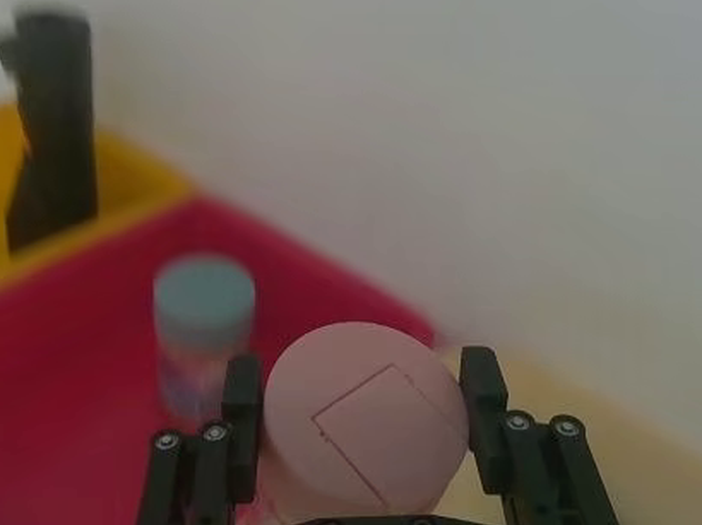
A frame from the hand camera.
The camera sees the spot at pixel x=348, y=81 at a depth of 338 mm.
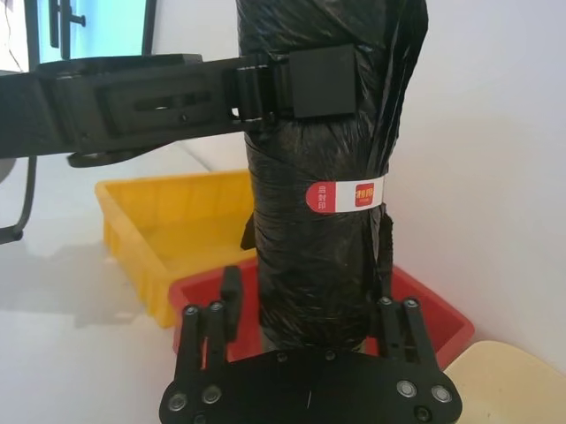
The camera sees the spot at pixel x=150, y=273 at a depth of 293 mm.
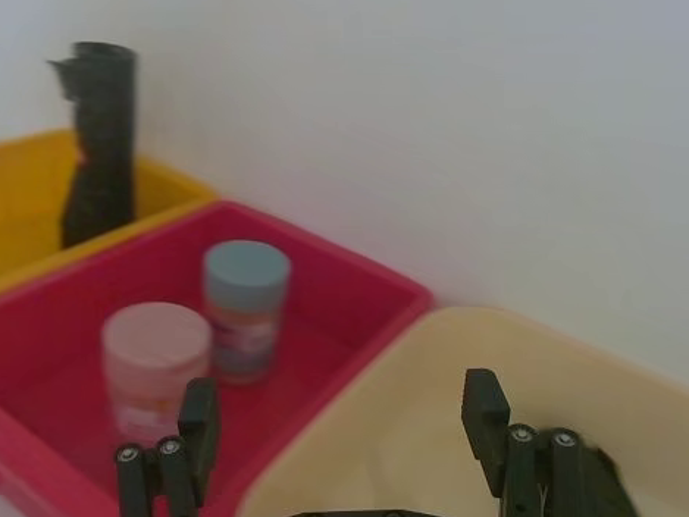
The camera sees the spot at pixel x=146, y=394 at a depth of 256 mm.
